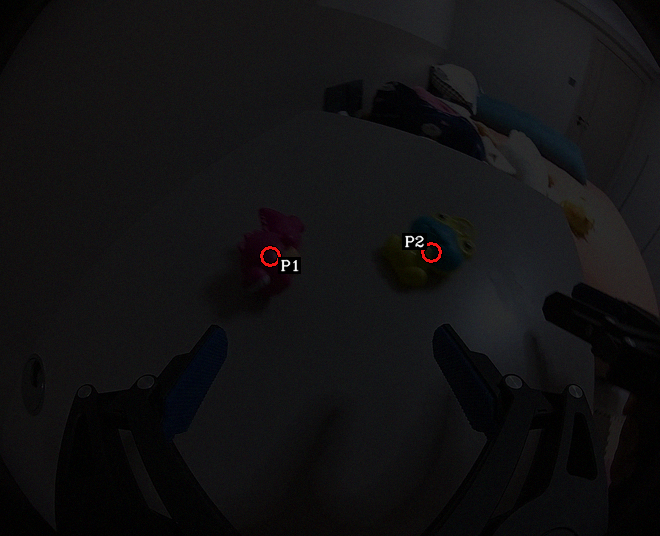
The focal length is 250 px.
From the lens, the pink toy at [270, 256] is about 14.7cm away.
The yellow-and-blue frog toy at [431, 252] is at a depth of 17.7cm.
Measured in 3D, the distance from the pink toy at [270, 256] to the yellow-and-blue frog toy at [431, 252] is 11.3cm.
